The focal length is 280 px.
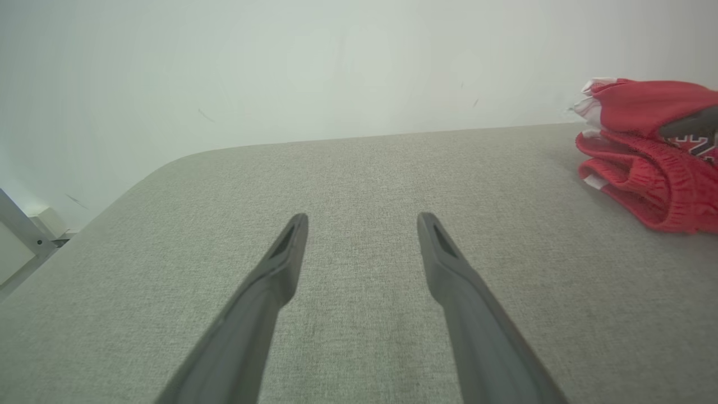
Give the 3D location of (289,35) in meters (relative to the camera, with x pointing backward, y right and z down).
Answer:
(-0.512, -0.135, -0.343)

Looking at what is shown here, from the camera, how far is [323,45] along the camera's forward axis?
0.523 metres

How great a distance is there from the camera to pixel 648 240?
8.26 inches

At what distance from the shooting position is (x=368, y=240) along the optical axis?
233 millimetres

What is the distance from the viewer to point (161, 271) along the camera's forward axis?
234 millimetres

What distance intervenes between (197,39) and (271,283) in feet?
2.082

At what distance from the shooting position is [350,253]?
0.225 m

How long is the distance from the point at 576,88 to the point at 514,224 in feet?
1.783

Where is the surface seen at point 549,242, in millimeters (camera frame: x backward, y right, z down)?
(-216, 152, 22)

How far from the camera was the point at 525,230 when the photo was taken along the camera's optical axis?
22.7 centimetres

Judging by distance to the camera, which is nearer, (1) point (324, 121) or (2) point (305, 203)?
(2) point (305, 203)

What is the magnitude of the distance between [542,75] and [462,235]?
53.3 centimetres

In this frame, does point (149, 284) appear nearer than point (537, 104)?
Yes

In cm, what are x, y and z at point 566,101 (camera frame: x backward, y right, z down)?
(-57.6, 44.7, -24.6)

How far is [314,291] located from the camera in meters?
0.204

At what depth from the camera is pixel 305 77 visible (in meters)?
0.556

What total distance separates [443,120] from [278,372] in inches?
23.20

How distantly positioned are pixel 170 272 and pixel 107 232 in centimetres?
14.7

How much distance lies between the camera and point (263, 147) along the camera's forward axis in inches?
17.49

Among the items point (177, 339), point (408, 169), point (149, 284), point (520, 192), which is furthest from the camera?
point (408, 169)

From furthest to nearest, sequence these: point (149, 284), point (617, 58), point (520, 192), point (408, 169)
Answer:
1. point (617, 58)
2. point (408, 169)
3. point (520, 192)
4. point (149, 284)

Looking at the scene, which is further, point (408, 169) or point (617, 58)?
point (617, 58)

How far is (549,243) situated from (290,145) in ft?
1.199
